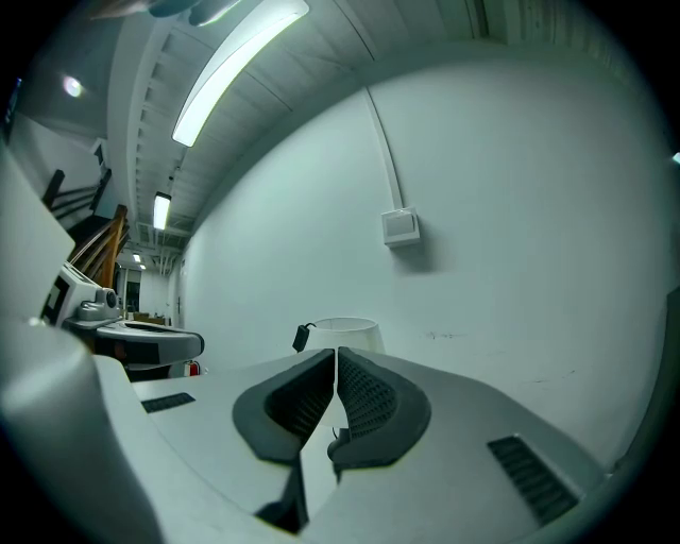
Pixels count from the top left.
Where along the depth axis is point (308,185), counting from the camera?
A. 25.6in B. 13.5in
A
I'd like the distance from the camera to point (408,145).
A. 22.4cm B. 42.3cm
B
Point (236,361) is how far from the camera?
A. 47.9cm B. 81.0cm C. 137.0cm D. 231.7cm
B
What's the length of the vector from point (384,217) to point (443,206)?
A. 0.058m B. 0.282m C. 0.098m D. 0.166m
D
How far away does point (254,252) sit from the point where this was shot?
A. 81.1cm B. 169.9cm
A
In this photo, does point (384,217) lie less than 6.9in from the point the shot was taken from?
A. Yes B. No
B
